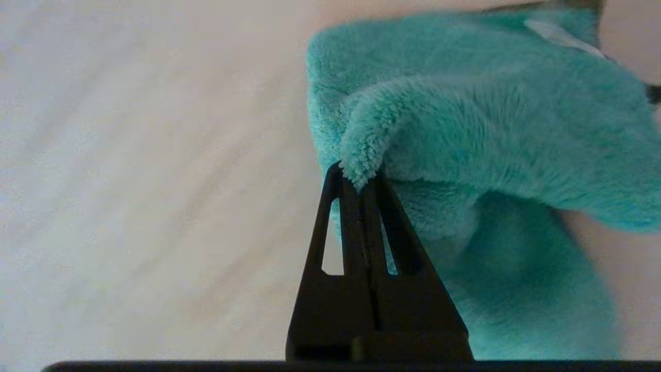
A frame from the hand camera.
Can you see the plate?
no
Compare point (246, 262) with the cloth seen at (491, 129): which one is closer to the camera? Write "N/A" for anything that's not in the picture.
cloth seen at (491, 129)
